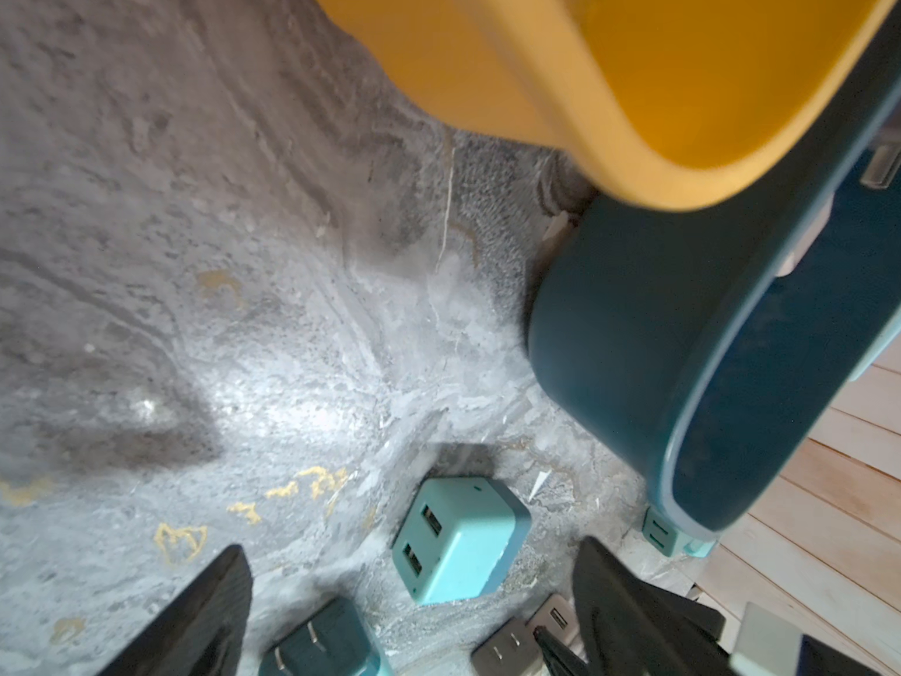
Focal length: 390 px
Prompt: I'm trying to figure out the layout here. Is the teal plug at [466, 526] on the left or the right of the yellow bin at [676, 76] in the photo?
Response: left

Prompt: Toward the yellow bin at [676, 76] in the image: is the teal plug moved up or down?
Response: up

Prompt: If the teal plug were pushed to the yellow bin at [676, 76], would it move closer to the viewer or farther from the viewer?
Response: closer

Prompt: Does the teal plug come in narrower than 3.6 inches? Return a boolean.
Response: True

